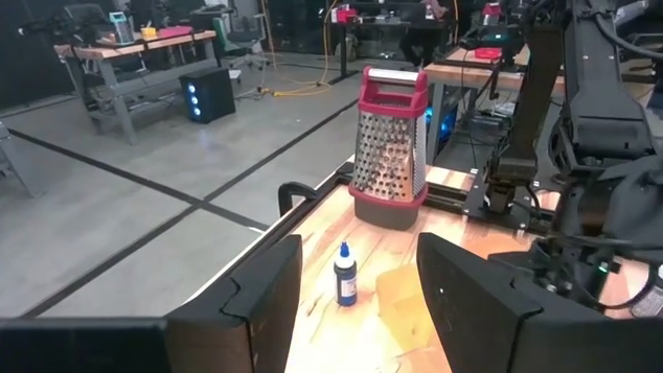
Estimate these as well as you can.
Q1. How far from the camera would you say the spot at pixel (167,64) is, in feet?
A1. 12.4 feet

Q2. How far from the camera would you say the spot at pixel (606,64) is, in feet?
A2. 1.2 feet

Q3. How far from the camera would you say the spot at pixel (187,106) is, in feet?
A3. 12.9 feet

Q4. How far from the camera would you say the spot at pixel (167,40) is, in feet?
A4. 11.3 feet

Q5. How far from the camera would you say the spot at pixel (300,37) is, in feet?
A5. 18.3 feet

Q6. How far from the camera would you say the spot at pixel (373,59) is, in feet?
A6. 17.2 feet

